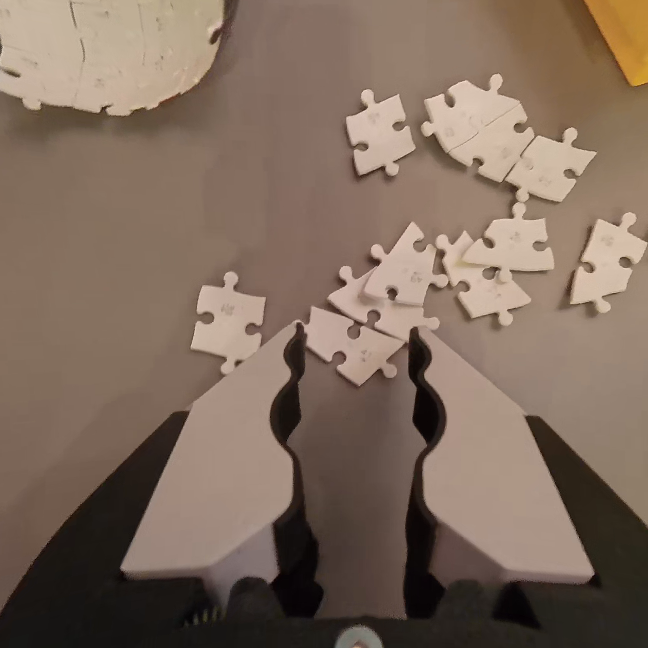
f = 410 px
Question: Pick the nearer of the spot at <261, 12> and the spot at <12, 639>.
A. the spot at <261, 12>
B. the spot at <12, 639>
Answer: B

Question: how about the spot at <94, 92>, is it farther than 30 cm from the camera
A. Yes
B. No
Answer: B

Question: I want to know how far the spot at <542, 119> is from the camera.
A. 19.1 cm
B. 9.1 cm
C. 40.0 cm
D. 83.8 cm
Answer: A

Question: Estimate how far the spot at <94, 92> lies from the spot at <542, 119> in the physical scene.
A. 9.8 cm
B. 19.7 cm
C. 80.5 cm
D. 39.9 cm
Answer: B

